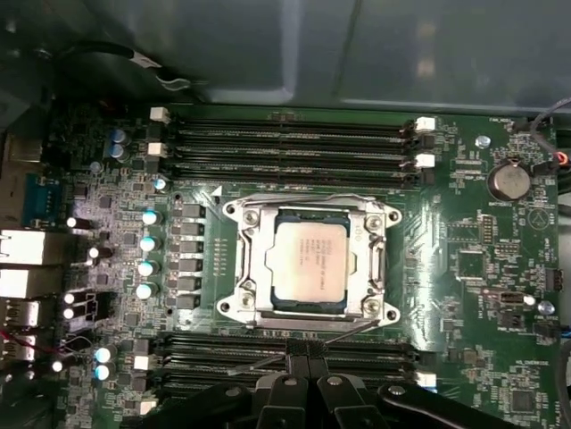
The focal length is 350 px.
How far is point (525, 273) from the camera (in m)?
0.200
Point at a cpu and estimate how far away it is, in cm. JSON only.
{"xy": [308, 259], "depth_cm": 19.4}
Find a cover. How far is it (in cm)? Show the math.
Location: (254, 269)
Edges: (236, 260), (383, 263)
Span in the image = √((383 - 236)² + (263 - 260)²) = 147 px
Real span ≈ 8.2 cm
Depth = focal length × real span / span in the image = 350 × 8.2 / 147 = 19.5 cm
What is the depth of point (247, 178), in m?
0.206
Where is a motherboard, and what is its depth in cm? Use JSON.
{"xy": [464, 296], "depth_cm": 19.9}
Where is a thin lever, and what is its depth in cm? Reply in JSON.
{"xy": [359, 329], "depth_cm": 19.7}
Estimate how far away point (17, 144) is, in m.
0.185
